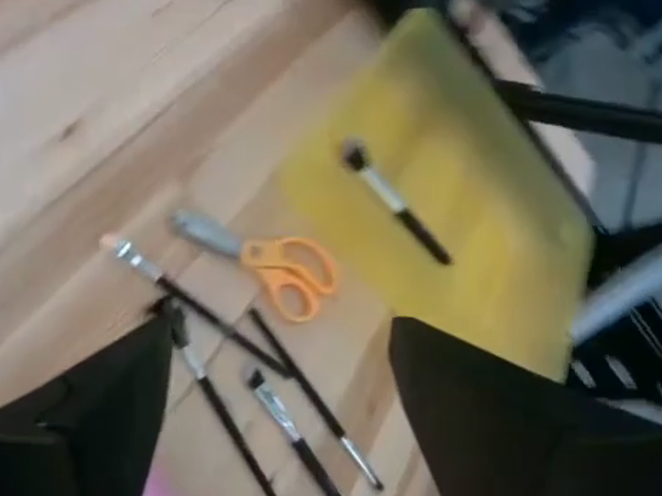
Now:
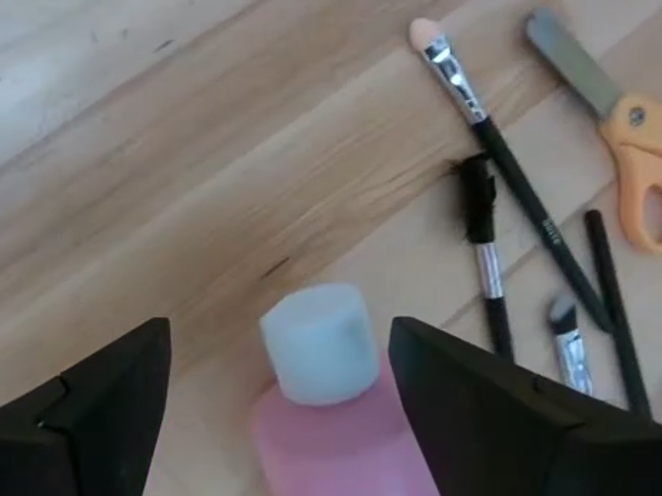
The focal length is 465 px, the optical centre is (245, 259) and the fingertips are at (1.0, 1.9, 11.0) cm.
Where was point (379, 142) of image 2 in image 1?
[99, 305]
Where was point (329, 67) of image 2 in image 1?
[55, 273]
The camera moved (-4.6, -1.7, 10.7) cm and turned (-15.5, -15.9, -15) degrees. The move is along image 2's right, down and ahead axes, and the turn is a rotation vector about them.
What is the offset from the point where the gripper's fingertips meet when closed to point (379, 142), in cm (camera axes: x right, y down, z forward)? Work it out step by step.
In image 1: (99, 305)
Lens distortion: small
With the camera's turn undone = (99, 305) rotated by (15.5, 15.9, 15) degrees = (240, 158)
Disparity in x = 240 - 379 = -139 px
Pixels from centre = 240 - 245 = -5 px
Depth = (focal length * move right - pixels from centre * move ahead) / disparity = (465 * (-4.6) - (-5) * 10.7) / (-139) = (-2139 - (-53.5)) / (-139) = -2085.5 / (-139) = 15.0 cm
Right of the camera = (x - centre x) * depth / focal length = (379 - 245) * 15.0 / 465 = 4.3 cm
Down from the camera = (y - centre y) * depth / focal length = (142 - 259) * 15.0 / 465 = -3.8 cm
Offset = (right, down, depth) - fingertips = (4.3, -3.8, 15.0) - (1.0, 1.9, 11.0) = (3.3, -5.7, 4.0) cm
Between the fingers? no
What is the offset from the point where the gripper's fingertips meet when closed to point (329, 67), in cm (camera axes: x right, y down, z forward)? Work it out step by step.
In image 1: (55, 273)
Lens distortion: small
With the camera's turn undone = (55, 273) rotated by (15.5, 15.9, 15) degrees = (207, 117)
Disparity in x = 207 - 329 = -122 px
Pixels from centre = 207 - 245 = -38 px
Depth = (focal length * move right - pixels from centre * move ahead) / disparity = (465 * (-4.6) - (-38) * 10.7) / (-122) = (-2139 - (-406.6)) / (-122) = -1732.4 / (-122) = 14.2 cm
Right of the camera = (x - centre x) * depth / focal length = (329 - 245) * 14.2 / 465 = 2.6 cm
Down from the camera = (y - centre y) * depth / focal length = (67 - 259) * 14.2 / 465 = -5.9 cm
Offset = (right, down, depth) - fingertips = (2.6, -5.9, 14.2) - (1.0, 1.9, 11.0) = (1.6, -7.8, 3.2) cm
Between the fingers? no
